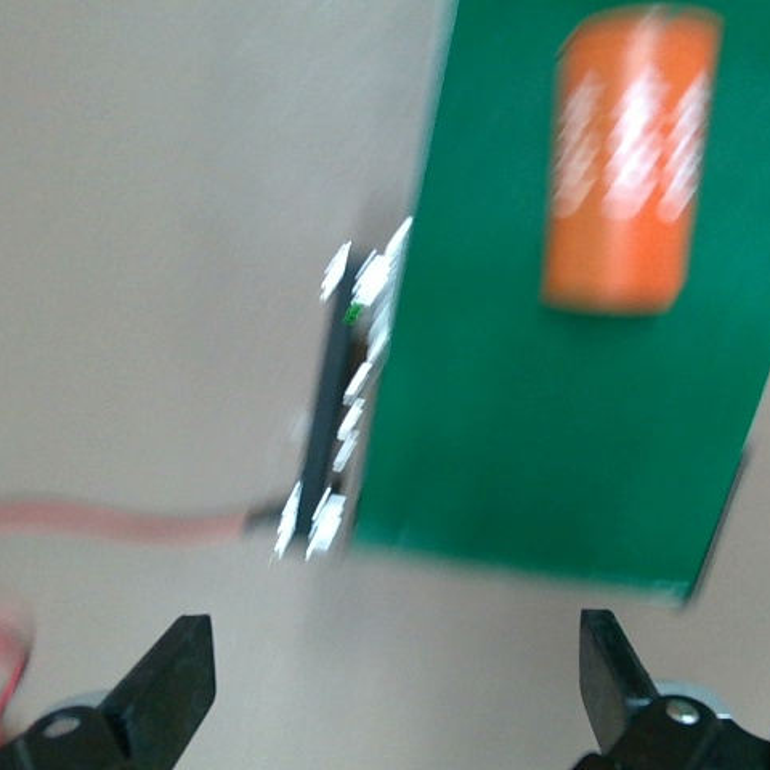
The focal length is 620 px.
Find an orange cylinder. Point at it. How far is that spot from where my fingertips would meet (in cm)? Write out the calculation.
Where the fingertips would meet: pixel (400, 627), depth ≈ 16.4 cm
Orange cylinder: pixel (636, 64), depth ≈ 19.4 cm
Ahead = object depth - fingertip depth = 19.4 - 16.4 = 3.0 cm
Right of the fingertips ≈ 7.2 cm
Down from the fingertips ≈ -16.5 cm
Total distance = √(ahead² + right² + down²) = √(3.0² + 7.2² + (-16.5)²) = 18.3 cm
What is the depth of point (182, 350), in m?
0.30
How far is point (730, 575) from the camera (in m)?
0.34
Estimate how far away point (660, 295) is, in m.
0.22
